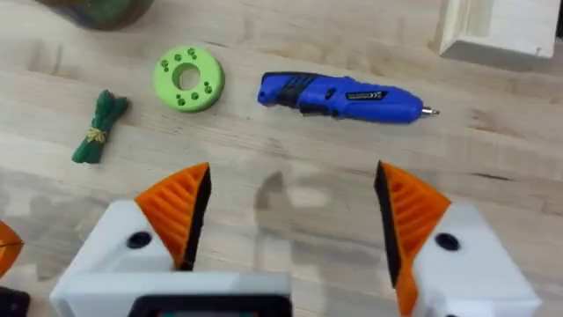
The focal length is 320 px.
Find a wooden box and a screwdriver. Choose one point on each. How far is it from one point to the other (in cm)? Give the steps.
Wooden box: at (501, 32), depth: about 38.2 cm
Screwdriver: at (339, 95), depth: about 38.9 cm
Gap in the image plane: about 20.6 cm
Depth gap = 38.9 - 38.2 = 0.7 cm
Distance = sqrt(gap in the image plane^2 + depth gap^2) = sqrt(20.6^2 + 0.7^2) = 20.6 cm
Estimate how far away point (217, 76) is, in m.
0.419
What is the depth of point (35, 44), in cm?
45.2
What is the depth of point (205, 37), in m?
0.446
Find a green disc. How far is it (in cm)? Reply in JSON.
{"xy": [188, 78], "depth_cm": 43.8}
